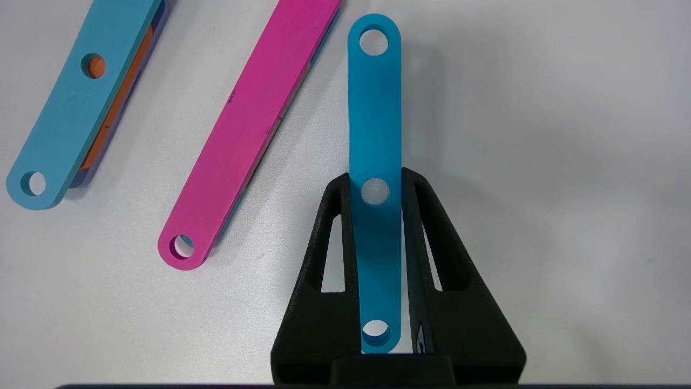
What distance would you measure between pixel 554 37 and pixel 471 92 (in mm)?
39

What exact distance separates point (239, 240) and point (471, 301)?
0.319ft

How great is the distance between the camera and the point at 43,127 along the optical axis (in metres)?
0.13

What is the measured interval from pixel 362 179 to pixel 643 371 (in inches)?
5.62

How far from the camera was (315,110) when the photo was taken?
0.14 meters

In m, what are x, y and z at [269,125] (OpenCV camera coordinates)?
(-0.029, -0.027, 0.130)

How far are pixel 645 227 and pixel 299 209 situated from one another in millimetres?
141

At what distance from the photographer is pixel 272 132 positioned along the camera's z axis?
134 mm

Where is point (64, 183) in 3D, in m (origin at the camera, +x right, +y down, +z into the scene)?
(-0.108, -0.006, 0.133)

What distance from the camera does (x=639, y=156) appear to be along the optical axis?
14.0 centimetres

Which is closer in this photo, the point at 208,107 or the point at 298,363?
the point at 298,363

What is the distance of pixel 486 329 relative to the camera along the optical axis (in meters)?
0.08

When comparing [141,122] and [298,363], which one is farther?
[141,122]

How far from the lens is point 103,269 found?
14.7 centimetres

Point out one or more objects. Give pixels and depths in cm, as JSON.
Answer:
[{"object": "short blue strip", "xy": [375, 108], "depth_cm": 12.4}]

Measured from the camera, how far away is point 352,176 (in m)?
0.13

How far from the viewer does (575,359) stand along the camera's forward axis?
0.14 m

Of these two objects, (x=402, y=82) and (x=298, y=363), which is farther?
(x=402, y=82)
